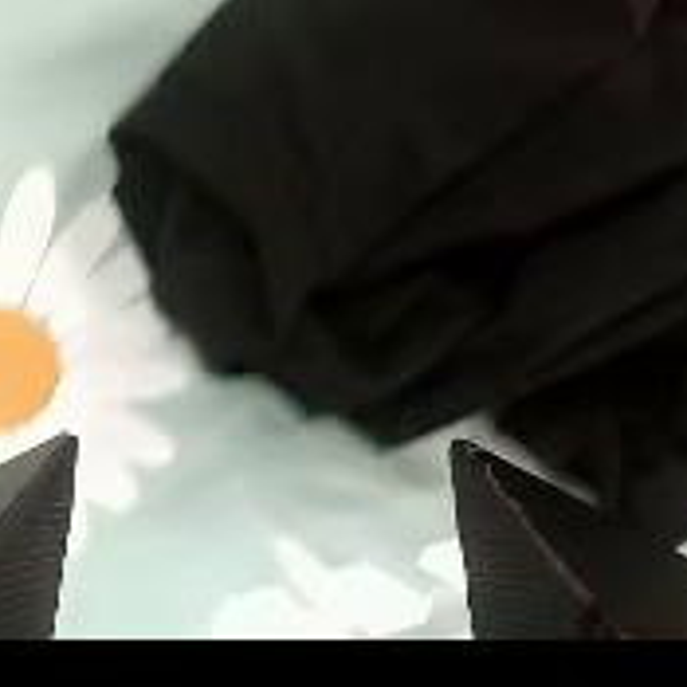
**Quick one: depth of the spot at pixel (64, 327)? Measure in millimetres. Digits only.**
266

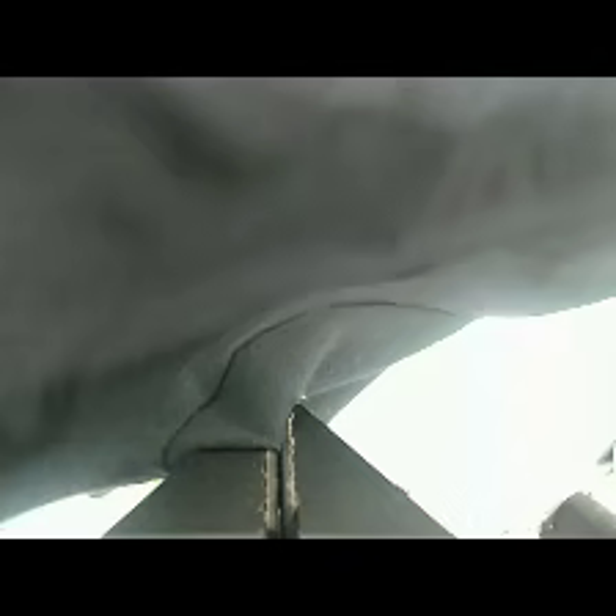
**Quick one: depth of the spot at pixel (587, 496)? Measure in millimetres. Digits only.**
724

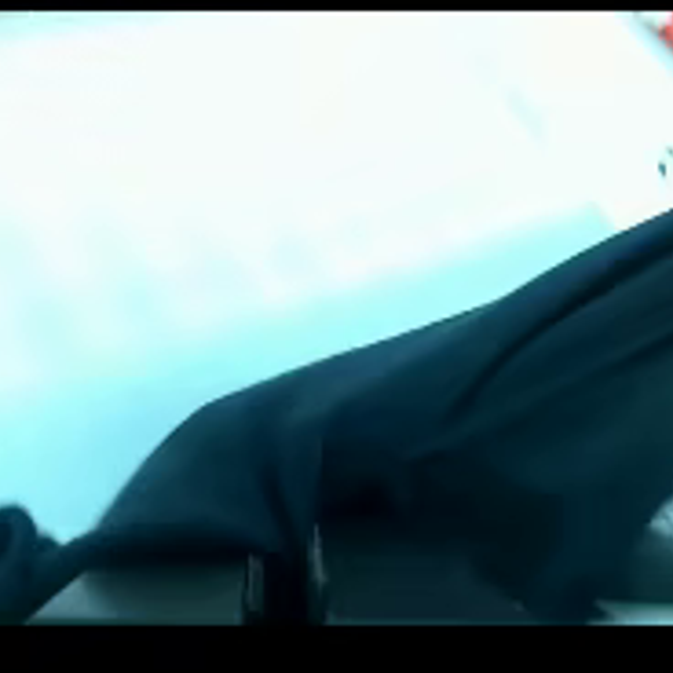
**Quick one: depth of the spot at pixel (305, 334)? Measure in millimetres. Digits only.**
718

